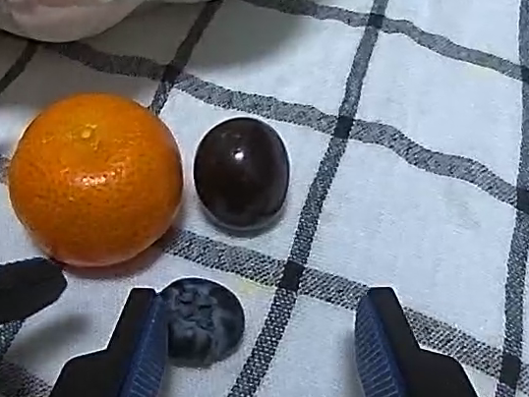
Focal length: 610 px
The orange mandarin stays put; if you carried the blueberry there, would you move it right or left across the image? left
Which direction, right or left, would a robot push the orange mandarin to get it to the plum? right
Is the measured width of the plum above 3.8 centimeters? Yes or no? no
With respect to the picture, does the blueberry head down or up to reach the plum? up
